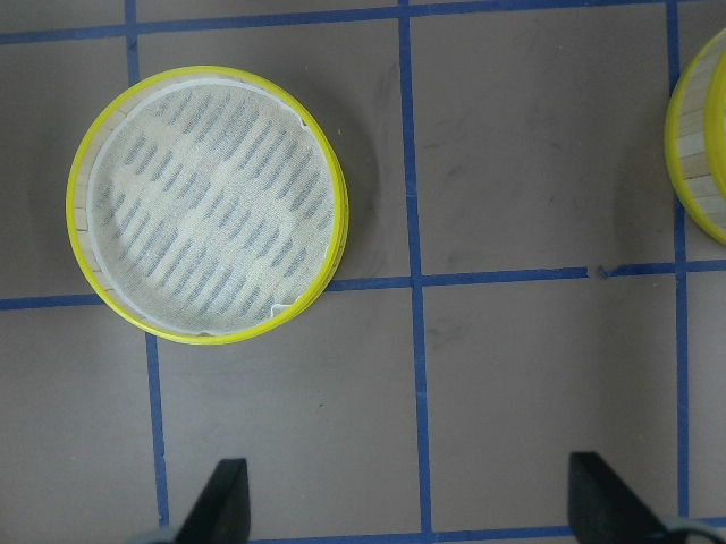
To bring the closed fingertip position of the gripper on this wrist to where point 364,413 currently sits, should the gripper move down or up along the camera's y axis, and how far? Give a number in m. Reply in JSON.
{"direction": "down", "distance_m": 0.073}

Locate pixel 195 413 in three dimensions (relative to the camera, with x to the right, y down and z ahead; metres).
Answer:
(-0.160, 0.133, 0.483)

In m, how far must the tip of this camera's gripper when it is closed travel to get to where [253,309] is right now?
0.309

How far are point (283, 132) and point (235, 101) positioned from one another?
4.6cm

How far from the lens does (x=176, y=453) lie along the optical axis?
0.485m

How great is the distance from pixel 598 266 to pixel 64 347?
492mm

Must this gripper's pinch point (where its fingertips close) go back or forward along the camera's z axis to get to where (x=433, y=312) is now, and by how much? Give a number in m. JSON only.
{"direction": "forward", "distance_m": 0.316}

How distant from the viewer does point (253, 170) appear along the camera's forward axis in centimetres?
44.1

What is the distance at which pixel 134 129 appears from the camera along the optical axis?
0.432 meters

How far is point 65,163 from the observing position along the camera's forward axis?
18.49 inches

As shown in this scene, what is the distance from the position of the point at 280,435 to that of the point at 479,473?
0.186m

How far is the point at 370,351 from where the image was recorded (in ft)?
1.567

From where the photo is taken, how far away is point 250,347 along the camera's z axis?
1.569 feet

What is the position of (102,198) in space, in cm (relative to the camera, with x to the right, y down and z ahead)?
(-22.2, -5.8, 43.5)

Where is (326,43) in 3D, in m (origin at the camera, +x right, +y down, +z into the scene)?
(-0.039, -0.198, 0.462)

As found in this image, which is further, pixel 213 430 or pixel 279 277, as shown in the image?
pixel 213 430

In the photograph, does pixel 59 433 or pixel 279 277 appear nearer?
pixel 279 277

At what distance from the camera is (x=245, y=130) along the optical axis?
1.437 ft

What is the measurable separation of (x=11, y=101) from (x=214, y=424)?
345 mm

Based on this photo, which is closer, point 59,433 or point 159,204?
point 159,204

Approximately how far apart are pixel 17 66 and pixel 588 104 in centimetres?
51.1

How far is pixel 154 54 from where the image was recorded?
18.23 inches

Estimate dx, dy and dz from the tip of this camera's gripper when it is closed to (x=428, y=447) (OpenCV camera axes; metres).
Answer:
(0.043, 0.104, 0.322)

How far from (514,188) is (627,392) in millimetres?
213

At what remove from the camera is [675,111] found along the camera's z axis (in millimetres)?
451
